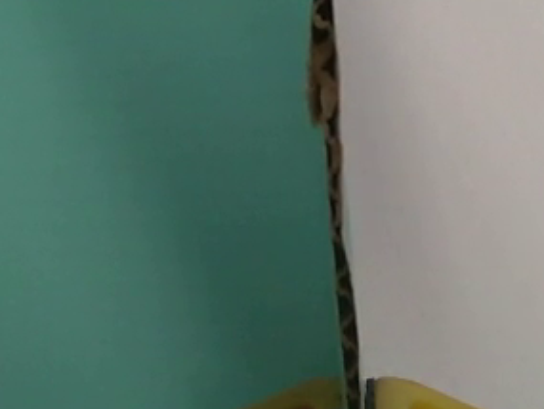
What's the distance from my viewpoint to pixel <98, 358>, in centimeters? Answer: About 12.0 centimeters.
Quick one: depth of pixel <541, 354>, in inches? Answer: About 10.4 inches.
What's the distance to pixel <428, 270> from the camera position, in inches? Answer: About 9.7 inches.
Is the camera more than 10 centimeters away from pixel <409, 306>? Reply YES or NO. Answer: YES.
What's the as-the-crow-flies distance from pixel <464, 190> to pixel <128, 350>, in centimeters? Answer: About 16.9 centimeters.
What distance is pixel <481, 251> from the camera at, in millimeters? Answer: About 259 millimeters.
